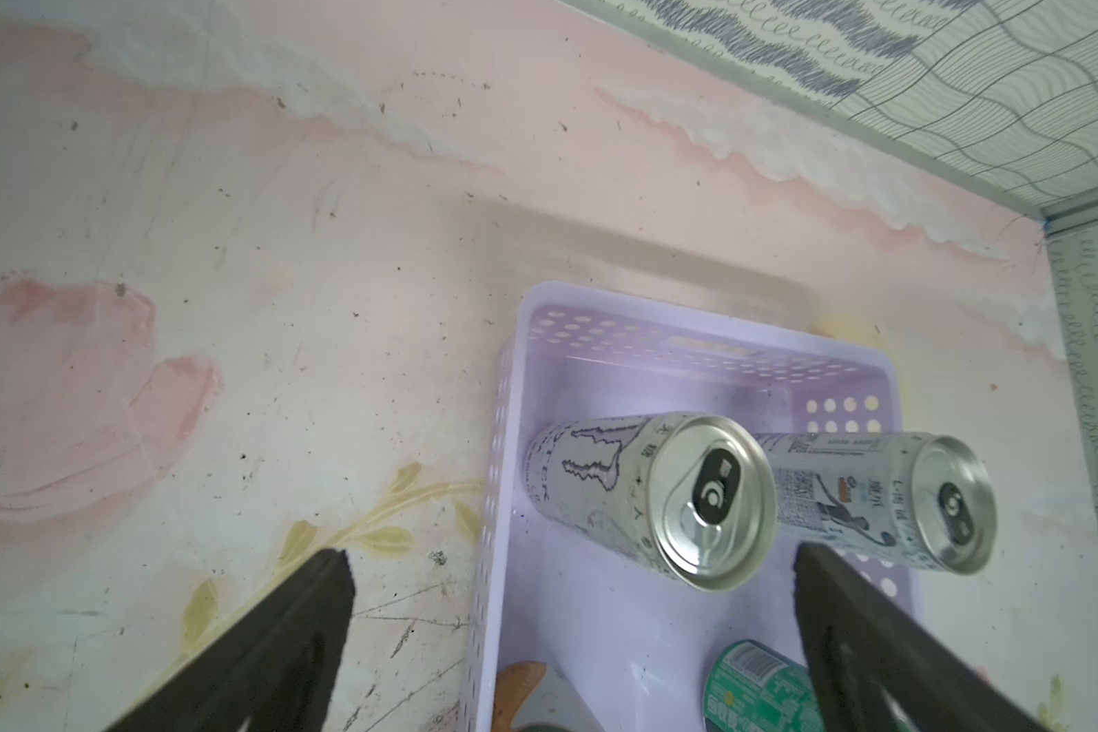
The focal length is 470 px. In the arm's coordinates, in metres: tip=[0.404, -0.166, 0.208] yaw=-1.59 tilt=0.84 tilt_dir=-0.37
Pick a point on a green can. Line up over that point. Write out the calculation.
Green can: pixel (761, 698)
Where the gripper would land: (451, 507)
Error right in the picture: about 0.170 m
Error up in the picture: about -0.094 m
Picture right, in the arm's axes = (cos(yaw), sin(yaw)) = (cos(-1.59), sin(-1.59)) = (-0.019, -1.000)
Picture up, in the arm's axes = (-sin(yaw), cos(yaw)) = (1.000, -0.019)
Move = error right * picture right + error up * picture up = 0.170 * (-0.019, -1.000) + (-0.094) * (1.000, -0.019) = (-0.097, -0.168) m
Target = tip + move = (0.404, -0.166) + (-0.097, -0.168) = (0.307, -0.334) m
Distance to move = sqrt((-0.097)^2 + (-0.168)^2) = 0.194 m
Lined up before moving (within 0.02 m)? 0.194 >= 0.02, so no
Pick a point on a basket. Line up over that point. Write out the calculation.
Basket: pixel (601, 354)
Where the gripper would land: (451, 507)
Error right in the picture: about 0.089 m
Error up in the picture: about 0.088 m
Picture right, in the arm's axes = (cos(yaw), sin(yaw)) = (cos(-1.59), sin(-1.59)) = (-0.019, -1.000)
Picture up, in the arm's axes = (-sin(yaw), cos(yaw)) = (1.000, -0.019)
Move = error right * picture right + error up * picture up = 0.089 * (-0.019, -1.000) + 0.088 * (1.000, -0.019) = (0.086, -0.091) m
Target = tip + move = (0.404, -0.166) + (0.086, -0.091) = (0.490, -0.257) m
Distance to move = sqrt(0.086^2 + (-0.091)^2) = 0.125 m
Lined up before moving (within 0.02 m)? 0.125 >= 0.02, so no
